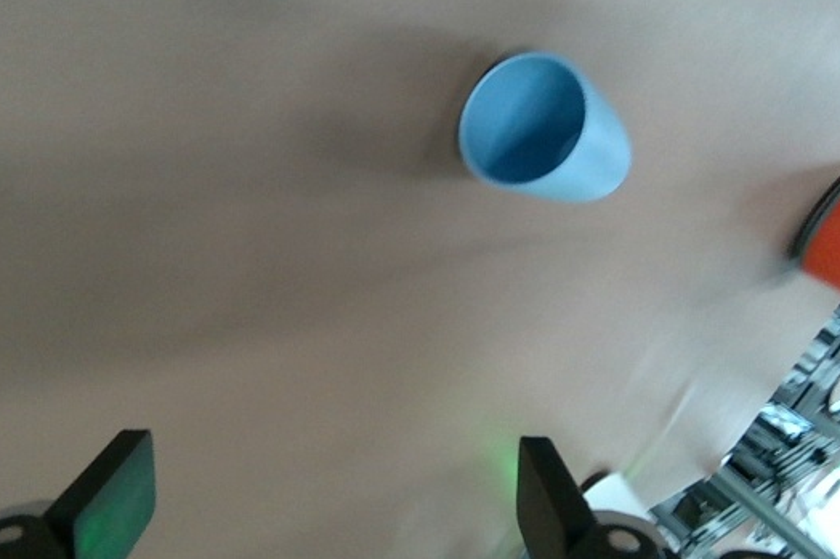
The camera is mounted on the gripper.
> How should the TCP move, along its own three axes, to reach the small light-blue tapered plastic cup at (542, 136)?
11.4 cm to the right, then 10.4 cm up, then 23.2 cm forward
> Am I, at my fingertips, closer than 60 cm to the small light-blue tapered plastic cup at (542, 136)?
yes
